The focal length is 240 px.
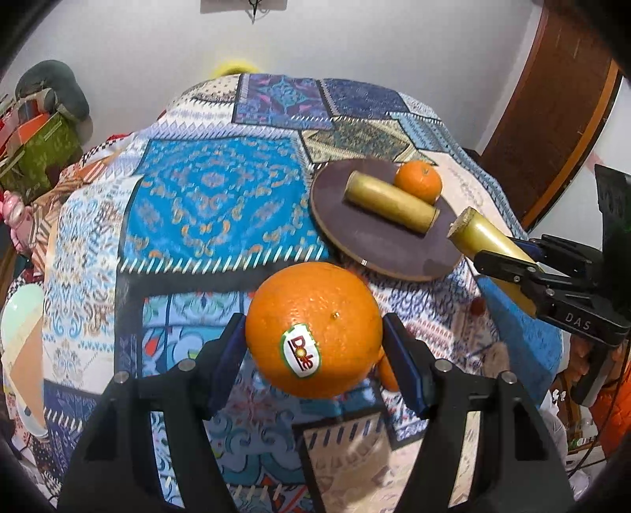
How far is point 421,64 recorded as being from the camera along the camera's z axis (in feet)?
3.49

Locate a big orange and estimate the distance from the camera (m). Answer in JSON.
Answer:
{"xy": [313, 329], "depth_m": 0.089}

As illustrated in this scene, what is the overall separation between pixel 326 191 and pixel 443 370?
0.23m

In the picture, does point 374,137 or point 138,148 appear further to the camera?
point 374,137

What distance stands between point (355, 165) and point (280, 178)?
0.10 m

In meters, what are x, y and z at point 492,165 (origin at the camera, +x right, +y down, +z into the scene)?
(1.559, -0.786, 1.621)

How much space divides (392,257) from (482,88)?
2.05m

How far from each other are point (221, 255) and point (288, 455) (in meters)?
0.18

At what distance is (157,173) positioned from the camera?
237 mm

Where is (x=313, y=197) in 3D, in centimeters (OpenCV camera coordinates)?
(-0.3, -6.0, 25.2)

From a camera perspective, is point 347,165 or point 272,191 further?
point 347,165

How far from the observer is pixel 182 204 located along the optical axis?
232mm

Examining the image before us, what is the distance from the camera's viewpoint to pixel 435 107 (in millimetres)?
1370

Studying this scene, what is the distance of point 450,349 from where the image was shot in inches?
7.50

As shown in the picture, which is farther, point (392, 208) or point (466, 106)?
point (466, 106)

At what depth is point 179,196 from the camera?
0.770 feet

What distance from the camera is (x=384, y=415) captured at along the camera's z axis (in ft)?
0.49

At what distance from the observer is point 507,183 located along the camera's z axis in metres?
1.50

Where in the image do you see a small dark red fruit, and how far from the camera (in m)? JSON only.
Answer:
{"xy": [477, 306], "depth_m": 0.218}

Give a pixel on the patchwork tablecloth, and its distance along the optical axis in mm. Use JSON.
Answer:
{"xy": [213, 197], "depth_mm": 251}
